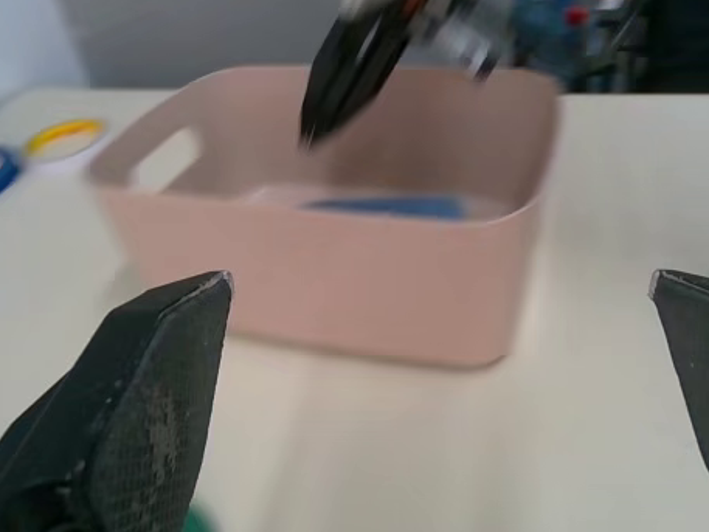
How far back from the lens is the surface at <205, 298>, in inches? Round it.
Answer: About 4 inches from the camera.
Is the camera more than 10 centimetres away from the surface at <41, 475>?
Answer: No.
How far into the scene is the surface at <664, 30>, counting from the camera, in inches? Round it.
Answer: About 36 inches from the camera.
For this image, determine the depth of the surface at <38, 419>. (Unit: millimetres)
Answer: Maybe 63 millimetres.
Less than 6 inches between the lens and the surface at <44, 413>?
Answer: Yes.
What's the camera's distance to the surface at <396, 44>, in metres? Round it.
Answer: It's about 0.27 metres away.
